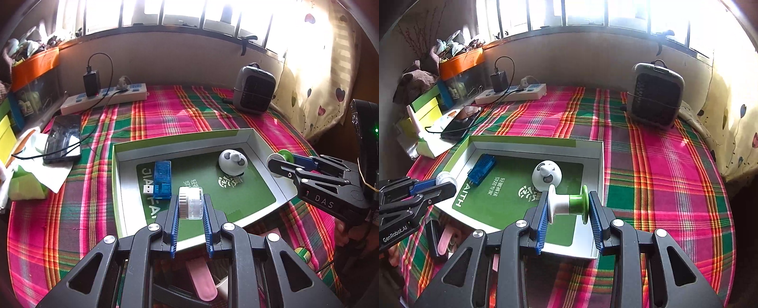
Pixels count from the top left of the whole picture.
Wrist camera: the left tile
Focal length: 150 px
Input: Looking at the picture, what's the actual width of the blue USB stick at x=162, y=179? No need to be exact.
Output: 2 centimetres
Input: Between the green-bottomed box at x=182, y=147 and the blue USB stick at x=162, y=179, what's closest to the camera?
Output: the blue USB stick
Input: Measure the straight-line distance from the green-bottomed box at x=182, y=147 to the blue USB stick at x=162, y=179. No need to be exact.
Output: 7 centimetres
